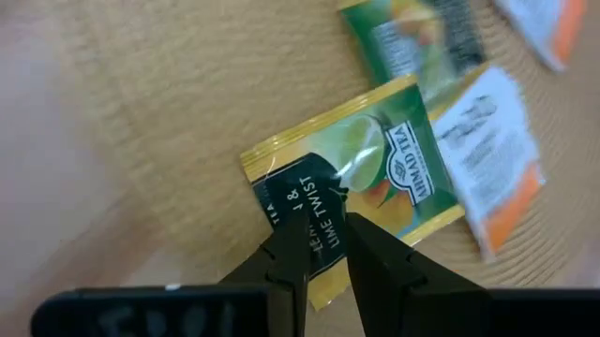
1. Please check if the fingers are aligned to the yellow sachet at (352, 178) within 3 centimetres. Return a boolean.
True
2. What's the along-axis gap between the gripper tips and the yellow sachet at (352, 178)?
14 millimetres.
